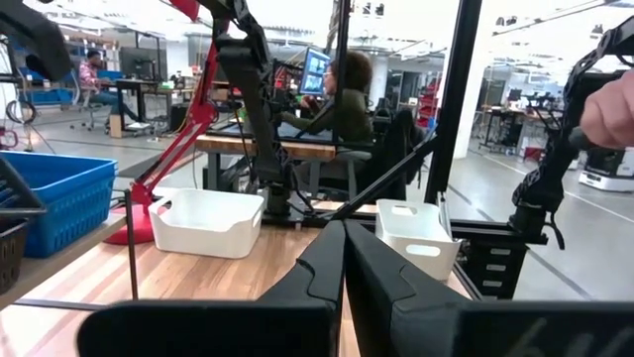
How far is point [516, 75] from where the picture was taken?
Close to 183.8 inches.
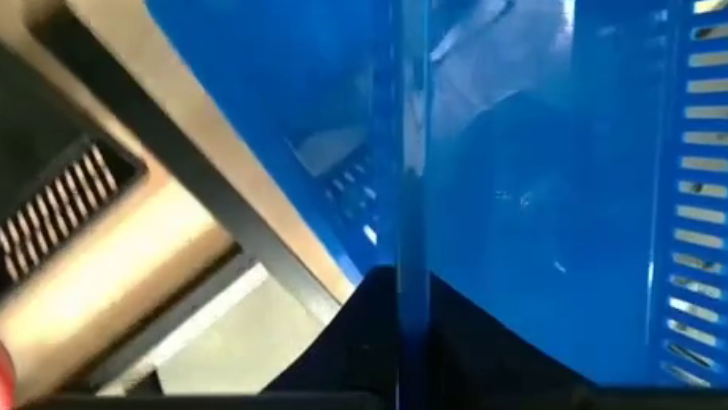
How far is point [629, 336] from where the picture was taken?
Close to 8.6 inches.
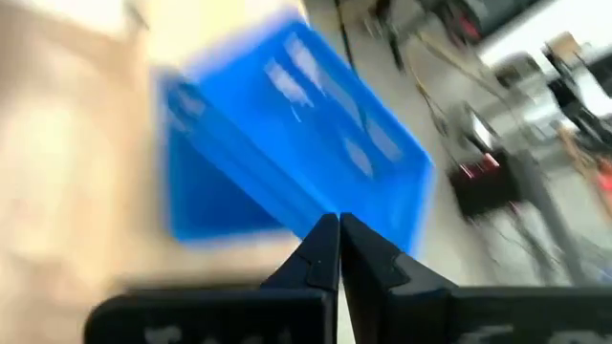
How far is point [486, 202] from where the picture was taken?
Close to 88.7 inches.
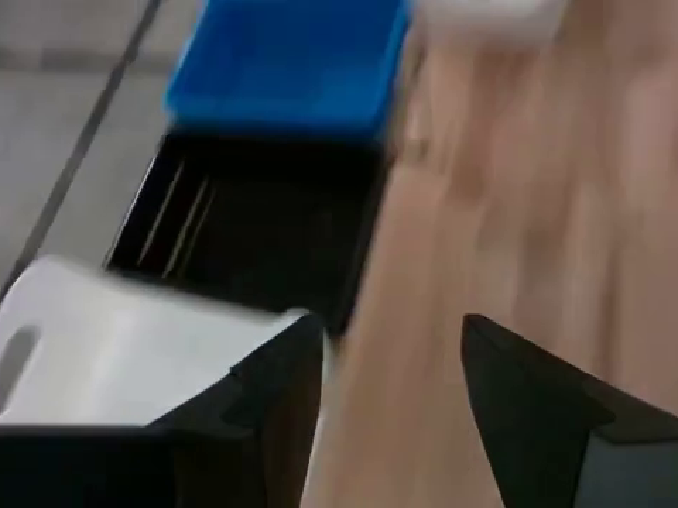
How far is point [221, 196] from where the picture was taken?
Close to 14.7 inches.
